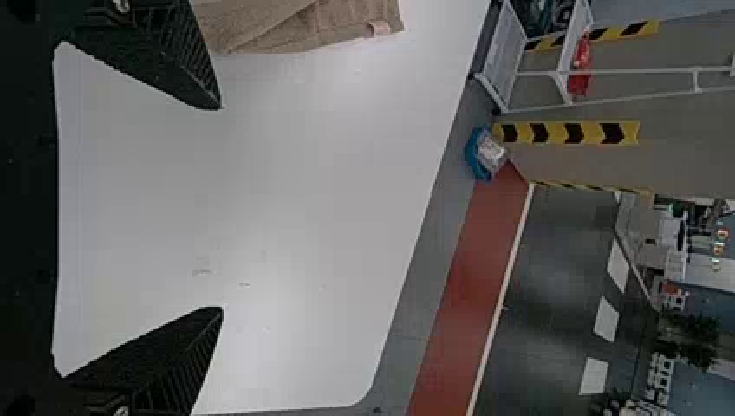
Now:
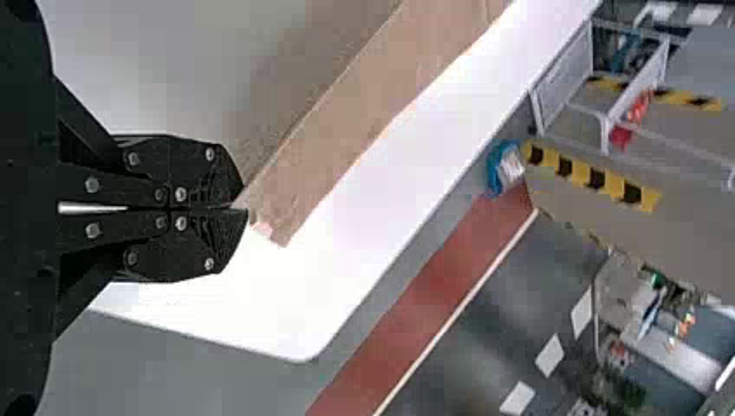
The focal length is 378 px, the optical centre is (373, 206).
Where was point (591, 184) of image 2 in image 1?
[572, 139]
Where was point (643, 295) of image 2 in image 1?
[668, 227]
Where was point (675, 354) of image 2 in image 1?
[724, 272]
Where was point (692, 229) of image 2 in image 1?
[682, 142]
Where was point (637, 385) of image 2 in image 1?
[704, 318]
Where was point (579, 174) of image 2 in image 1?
[556, 134]
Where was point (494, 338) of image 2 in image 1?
[545, 323]
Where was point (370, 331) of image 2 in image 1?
[420, 361]
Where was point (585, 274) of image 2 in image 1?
[603, 228]
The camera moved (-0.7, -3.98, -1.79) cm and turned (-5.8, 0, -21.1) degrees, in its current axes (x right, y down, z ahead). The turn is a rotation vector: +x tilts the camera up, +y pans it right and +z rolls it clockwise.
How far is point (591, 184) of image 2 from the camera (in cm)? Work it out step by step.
In image 1: (572, 139)
Lens distortion: small
Corrected for the turn = (572, 139) rotated by (5.8, 0, 21.1) degrees = (593, 178)
Disparity in y = 178 - 184 = -6 px, too small to triangulate
Depth ≈ 212.5 cm
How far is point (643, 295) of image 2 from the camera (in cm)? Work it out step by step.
In image 1: (668, 227)
Lens distortion: small
Corrected for the turn = (668, 227) rotated by (5.8, 0, 21.1) degrees = (644, 293)
Disparity in y = 293 - 295 = -2 px, too small to triangulate
Depth ≈ 668.5 cm
